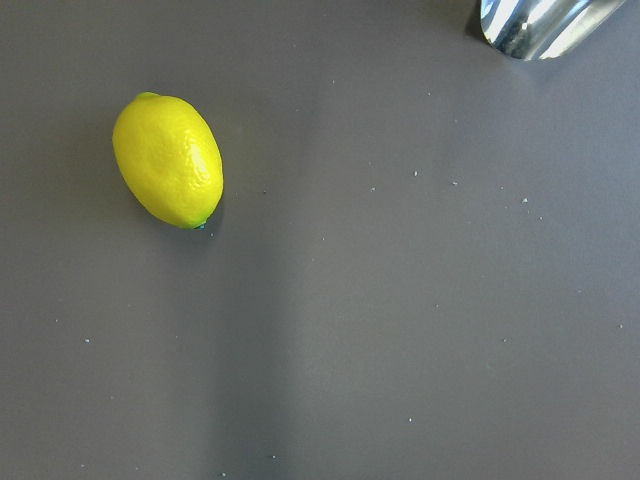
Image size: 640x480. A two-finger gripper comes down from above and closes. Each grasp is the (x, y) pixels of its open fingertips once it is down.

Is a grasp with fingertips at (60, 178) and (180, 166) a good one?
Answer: No

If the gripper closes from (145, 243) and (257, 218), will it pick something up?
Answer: No

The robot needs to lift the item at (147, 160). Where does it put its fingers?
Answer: [[119, 178], [231, 142]]

